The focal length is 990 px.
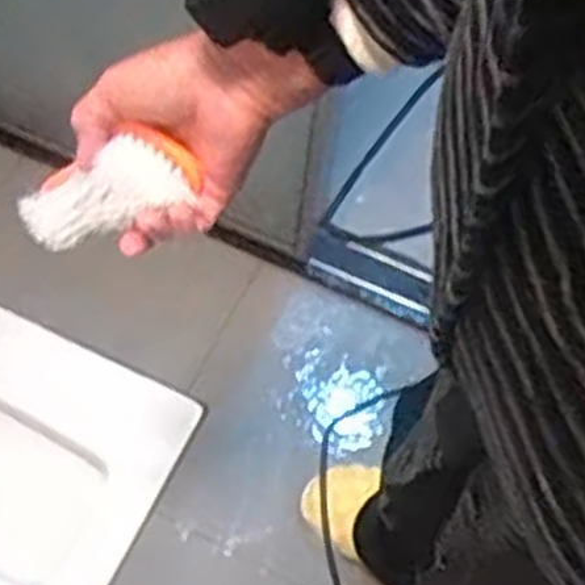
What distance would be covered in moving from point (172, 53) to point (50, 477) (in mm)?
842

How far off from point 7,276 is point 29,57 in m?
0.38

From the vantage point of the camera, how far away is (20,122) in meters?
1.53

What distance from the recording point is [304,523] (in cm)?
124.2

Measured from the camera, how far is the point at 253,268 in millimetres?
1359

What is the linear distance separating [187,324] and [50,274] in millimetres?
206

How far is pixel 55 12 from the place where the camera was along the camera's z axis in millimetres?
1534

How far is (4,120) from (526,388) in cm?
138.8

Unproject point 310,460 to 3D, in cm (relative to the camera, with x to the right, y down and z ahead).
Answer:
(2.4, 21.7, 127.8)

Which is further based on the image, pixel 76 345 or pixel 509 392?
pixel 76 345

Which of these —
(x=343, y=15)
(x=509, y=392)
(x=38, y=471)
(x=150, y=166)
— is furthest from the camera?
(x=38, y=471)

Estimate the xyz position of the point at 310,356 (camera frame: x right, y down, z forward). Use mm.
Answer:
(23, 86, 1333)

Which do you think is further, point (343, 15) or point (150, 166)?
point (150, 166)

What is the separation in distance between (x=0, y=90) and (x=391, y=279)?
26.35 inches

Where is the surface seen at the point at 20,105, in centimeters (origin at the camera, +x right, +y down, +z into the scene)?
(-42.0, -28.8, 152.6)

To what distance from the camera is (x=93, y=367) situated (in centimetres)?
130.5

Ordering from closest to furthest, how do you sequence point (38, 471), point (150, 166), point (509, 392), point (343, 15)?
point (509, 392) → point (343, 15) → point (150, 166) → point (38, 471)

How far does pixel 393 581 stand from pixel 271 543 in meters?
0.17

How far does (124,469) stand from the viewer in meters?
1.24

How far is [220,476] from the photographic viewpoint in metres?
1.26

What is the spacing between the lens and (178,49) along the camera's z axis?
0.52m

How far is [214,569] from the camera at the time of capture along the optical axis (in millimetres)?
1208

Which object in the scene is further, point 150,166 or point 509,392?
point 150,166
